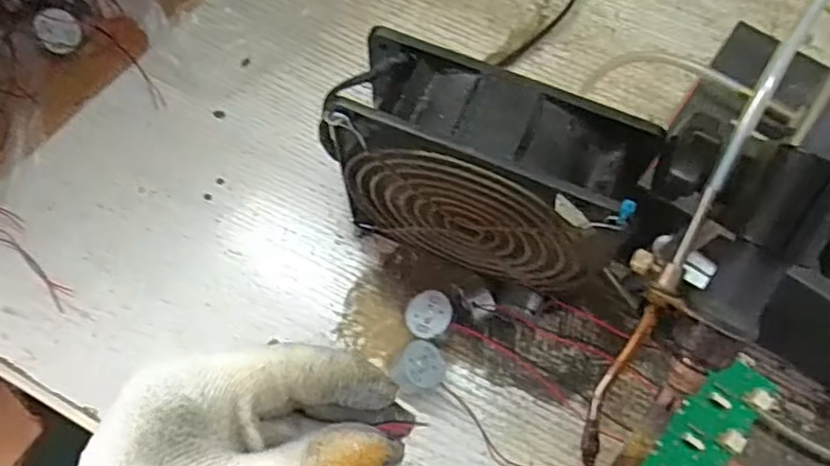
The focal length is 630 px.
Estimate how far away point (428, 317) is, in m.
0.30
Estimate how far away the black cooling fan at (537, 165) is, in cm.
28.3
